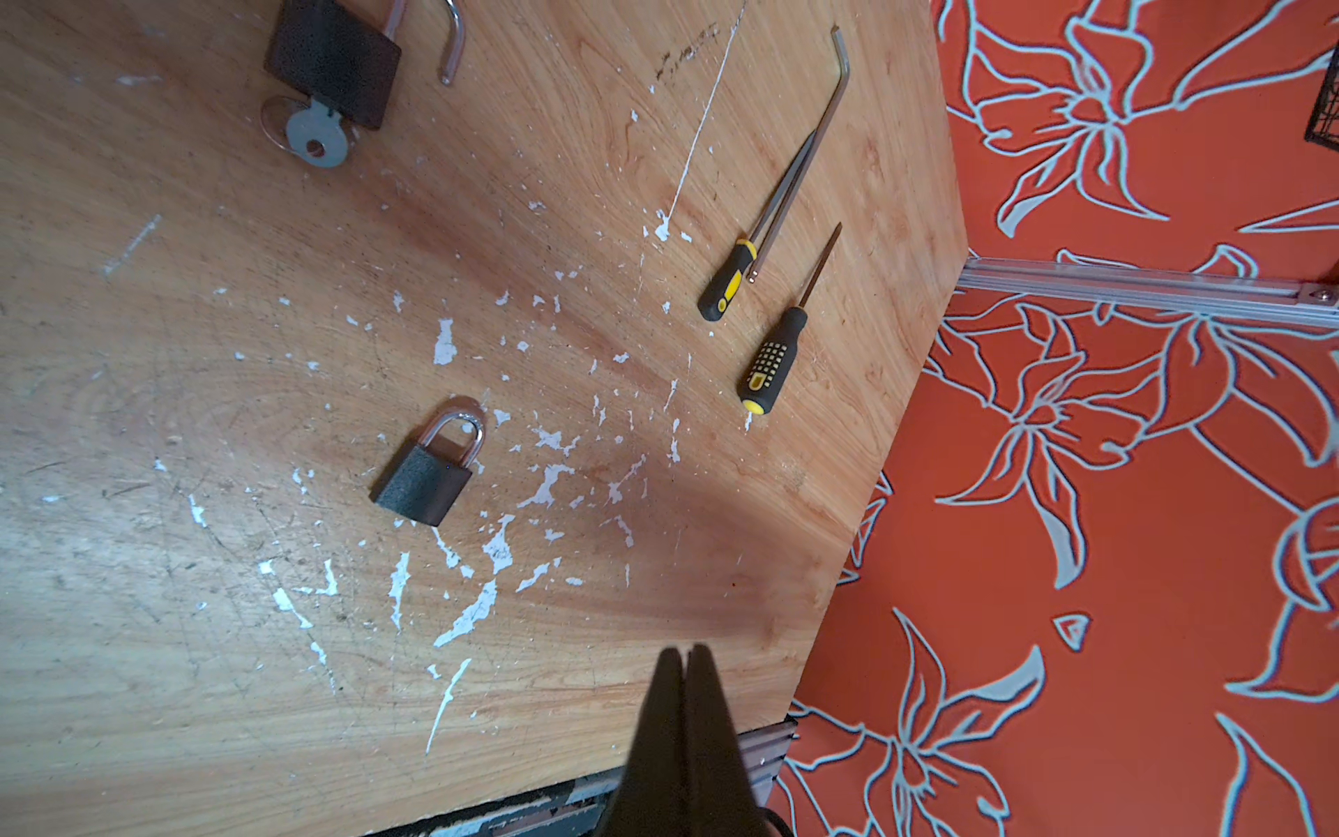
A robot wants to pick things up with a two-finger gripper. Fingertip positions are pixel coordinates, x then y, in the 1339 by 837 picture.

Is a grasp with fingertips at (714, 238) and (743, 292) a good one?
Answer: Yes

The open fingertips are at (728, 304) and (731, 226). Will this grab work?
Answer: No

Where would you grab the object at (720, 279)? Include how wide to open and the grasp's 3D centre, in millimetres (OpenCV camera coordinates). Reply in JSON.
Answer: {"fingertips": [[702, 255], [729, 319]], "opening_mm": 54, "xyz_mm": [25, -74, 329]}

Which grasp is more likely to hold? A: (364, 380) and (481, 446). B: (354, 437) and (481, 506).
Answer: B

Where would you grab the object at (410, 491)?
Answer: [[382, 430], [481, 482]]

